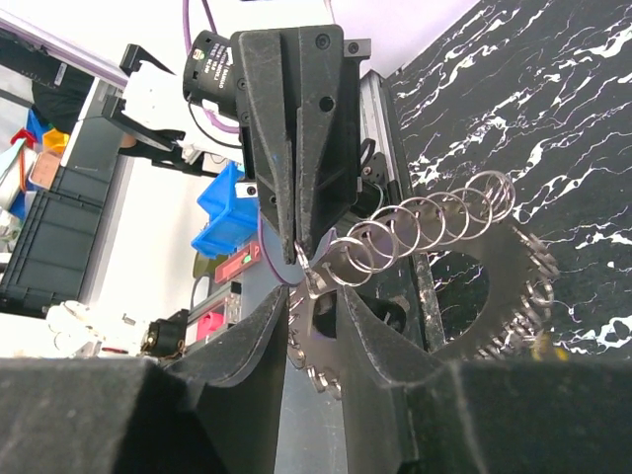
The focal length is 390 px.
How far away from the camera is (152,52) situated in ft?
2.281

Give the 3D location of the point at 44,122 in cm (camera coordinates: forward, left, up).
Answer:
(246.9, 175.2, 76.1)

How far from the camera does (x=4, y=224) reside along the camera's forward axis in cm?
201.2

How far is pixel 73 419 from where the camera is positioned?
0.099ft

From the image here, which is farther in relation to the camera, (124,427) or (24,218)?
(24,218)

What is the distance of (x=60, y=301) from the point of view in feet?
6.620

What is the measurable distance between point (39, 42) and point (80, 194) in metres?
1.865

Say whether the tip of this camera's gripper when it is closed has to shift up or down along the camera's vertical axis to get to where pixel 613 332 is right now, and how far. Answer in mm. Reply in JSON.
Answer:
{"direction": "down", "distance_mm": 64}

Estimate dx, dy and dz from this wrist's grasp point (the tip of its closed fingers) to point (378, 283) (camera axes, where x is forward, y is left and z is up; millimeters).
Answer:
(459, -99, -47)

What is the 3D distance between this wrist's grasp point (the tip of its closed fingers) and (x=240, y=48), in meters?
0.133

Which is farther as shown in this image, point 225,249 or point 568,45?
point 225,249

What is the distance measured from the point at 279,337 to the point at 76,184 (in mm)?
2617

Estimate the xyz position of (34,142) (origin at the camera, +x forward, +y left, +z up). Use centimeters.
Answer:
(238.7, 176.2, 61.3)

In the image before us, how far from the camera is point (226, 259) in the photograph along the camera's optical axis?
1.100 m

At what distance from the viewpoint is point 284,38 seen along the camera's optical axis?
20.0 cm

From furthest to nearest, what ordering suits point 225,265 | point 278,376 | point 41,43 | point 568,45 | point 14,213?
1. point 14,213
2. point 225,265
3. point 41,43
4. point 568,45
5. point 278,376

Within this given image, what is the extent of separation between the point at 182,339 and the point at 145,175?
184.3 cm

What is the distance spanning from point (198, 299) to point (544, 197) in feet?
7.462

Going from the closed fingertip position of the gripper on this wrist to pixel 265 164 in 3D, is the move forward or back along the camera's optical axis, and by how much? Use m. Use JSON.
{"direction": "forward", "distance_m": 0.075}

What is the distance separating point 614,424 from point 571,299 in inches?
16.94

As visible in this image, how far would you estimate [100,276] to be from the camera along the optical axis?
7.205 ft

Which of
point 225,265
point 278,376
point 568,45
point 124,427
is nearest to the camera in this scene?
point 124,427

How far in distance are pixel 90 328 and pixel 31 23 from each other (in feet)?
2.318

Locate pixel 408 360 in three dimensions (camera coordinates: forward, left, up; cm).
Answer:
(7.6, -1.8, -2.3)

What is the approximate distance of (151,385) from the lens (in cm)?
3.7

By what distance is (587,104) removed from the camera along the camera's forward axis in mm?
433

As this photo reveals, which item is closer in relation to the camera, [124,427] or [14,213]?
[124,427]
